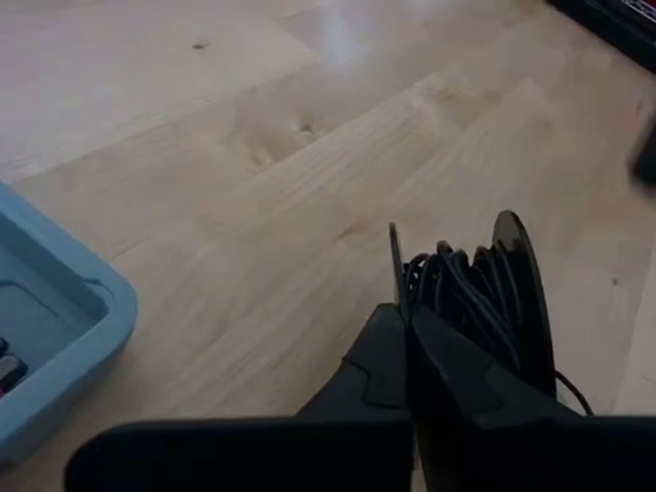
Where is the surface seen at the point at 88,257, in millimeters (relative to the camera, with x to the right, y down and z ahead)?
(-62, 3, 120)

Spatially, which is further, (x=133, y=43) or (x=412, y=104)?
(x=412, y=104)

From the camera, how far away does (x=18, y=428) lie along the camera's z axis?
0.10 m

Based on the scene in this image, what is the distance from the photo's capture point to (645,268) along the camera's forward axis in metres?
0.23

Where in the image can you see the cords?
[465,290]

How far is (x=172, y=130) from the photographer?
19.3cm

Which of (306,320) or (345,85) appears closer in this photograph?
(306,320)

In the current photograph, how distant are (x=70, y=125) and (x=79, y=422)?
0.12 meters

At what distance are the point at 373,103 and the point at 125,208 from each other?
145mm

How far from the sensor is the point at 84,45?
208 millimetres

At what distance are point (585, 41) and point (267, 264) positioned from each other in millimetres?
431

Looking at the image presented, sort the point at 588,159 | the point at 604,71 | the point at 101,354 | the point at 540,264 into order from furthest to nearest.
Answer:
the point at 604,71, the point at 588,159, the point at 540,264, the point at 101,354

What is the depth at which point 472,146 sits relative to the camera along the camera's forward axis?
9.84 inches

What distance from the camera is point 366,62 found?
0.27 meters

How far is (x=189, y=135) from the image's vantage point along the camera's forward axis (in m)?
0.19

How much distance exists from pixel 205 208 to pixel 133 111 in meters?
0.06

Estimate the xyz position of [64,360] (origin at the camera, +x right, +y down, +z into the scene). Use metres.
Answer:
(-0.060, 0.026, 0.106)

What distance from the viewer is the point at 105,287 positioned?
0.12m
